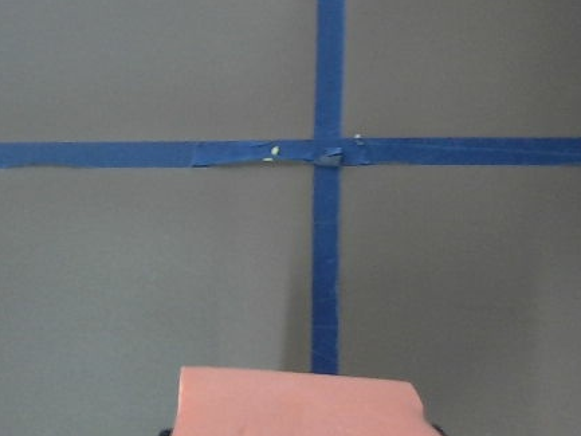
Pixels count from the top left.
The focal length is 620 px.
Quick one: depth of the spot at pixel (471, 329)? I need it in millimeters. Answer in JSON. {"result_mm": 229}
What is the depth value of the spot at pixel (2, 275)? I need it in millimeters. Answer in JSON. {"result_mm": 236}
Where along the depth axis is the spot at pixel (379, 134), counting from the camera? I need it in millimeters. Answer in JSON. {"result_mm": 231}
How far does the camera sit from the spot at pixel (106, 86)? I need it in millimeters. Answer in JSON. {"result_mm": 235}
